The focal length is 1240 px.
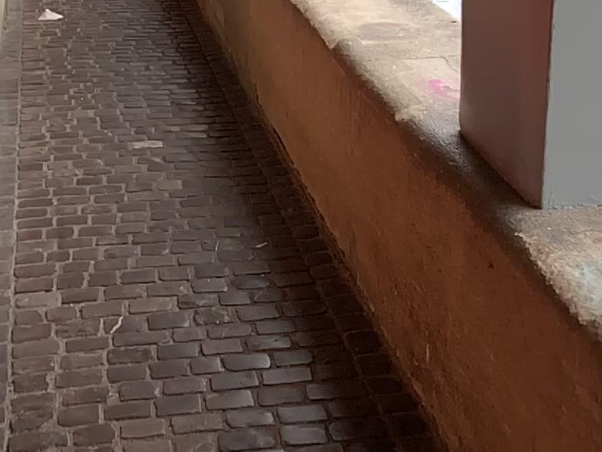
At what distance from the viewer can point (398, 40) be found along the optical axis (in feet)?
10.8

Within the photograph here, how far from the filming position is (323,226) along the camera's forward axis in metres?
3.64

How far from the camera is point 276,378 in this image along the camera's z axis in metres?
2.83

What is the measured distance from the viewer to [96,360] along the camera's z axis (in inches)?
115

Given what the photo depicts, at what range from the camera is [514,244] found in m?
2.05

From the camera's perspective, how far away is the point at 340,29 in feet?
11.3

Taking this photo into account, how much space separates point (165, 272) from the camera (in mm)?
3410

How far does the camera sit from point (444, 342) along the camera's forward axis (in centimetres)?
247
